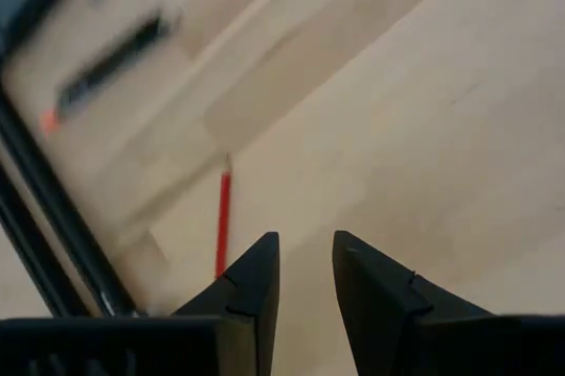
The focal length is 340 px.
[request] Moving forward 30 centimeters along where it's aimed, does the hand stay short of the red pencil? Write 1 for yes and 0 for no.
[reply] 0
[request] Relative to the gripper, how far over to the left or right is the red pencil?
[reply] left by 5.2 centimeters
